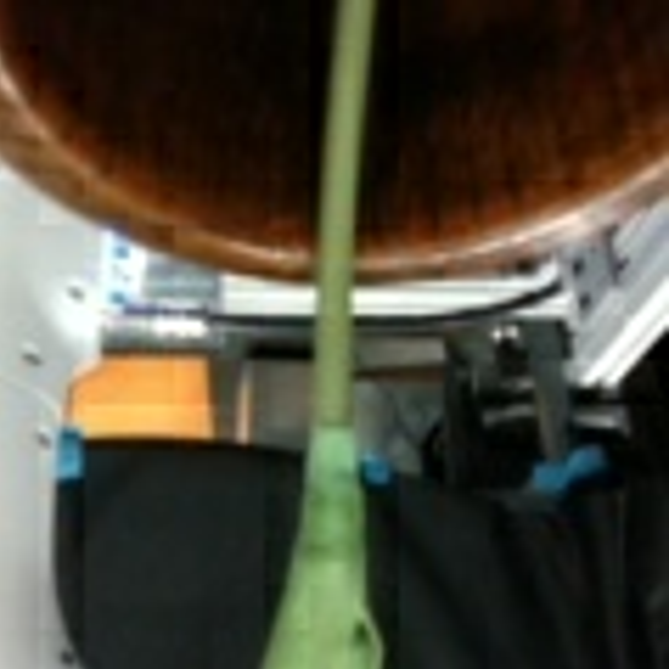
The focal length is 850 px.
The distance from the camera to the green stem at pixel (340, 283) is 4.2 inches.
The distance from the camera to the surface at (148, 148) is 4.1 inches.
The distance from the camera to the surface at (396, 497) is 46.1 inches.
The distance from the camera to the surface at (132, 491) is 44.1 inches.
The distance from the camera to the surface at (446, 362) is 68.6 inches.
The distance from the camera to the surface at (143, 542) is 43.1 inches.
